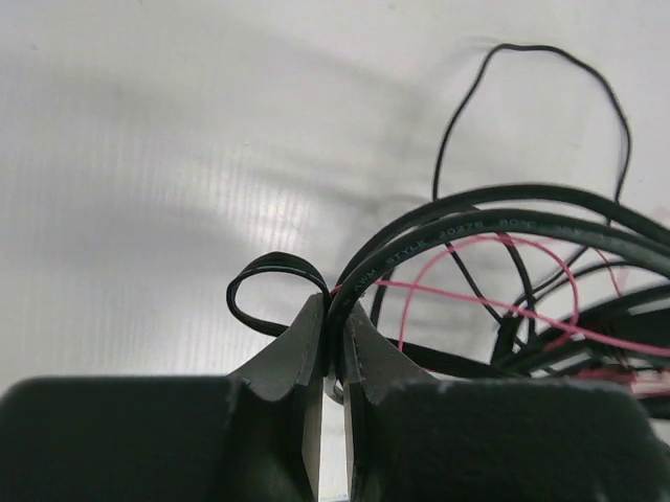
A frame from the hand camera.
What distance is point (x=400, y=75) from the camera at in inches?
9.0
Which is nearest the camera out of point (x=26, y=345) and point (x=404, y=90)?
point (x=26, y=345)
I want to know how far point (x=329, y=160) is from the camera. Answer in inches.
8.8
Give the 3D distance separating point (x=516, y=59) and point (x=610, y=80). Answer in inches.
3.4
